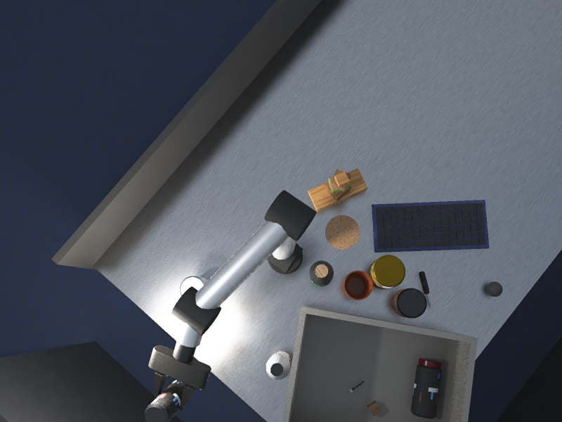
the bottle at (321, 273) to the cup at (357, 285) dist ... 25 cm
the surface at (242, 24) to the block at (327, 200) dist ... 114 cm
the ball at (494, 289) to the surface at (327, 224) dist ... 46 cm
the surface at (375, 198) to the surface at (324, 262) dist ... 28 cm
